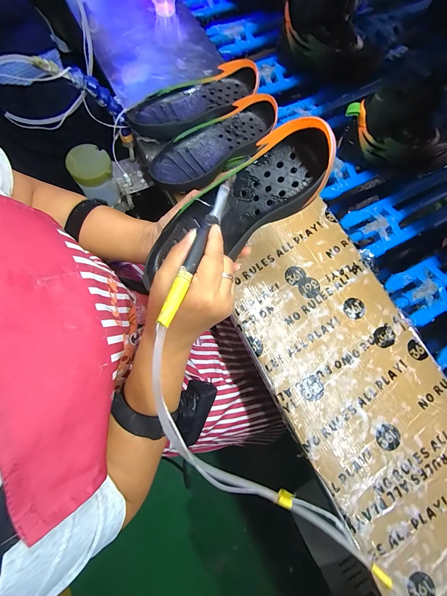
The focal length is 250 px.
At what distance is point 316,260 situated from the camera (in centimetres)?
42.1

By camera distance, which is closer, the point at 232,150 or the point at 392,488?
the point at 392,488

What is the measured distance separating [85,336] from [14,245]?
3.48 inches

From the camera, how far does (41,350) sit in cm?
18.7

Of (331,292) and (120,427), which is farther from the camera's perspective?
(331,292)

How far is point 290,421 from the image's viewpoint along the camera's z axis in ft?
1.176

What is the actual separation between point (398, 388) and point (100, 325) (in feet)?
1.336

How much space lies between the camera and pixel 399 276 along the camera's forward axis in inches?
18.14

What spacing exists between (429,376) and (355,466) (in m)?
0.171

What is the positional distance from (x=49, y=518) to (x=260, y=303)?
12.57 inches

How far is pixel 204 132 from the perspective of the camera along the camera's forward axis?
0.454 m

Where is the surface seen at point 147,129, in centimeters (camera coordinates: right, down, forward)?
(-13.2, -29.3, 44.4)

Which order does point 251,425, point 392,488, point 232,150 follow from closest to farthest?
point 392,488 → point 232,150 → point 251,425

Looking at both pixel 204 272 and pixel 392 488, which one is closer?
pixel 204 272

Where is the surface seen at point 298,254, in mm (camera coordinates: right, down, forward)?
(125, -72, 422)

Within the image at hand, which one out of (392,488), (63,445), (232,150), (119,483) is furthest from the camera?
(232,150)

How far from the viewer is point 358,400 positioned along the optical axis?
366 millimetres

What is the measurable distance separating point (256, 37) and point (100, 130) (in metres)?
0.454

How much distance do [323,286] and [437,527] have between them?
345 mm

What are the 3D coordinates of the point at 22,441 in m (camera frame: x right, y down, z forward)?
(-0.129, 0.092, 0.163)

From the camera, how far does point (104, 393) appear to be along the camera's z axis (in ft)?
0.723

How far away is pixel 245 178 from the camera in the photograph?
0.298 metres

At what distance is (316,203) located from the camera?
44.4cm
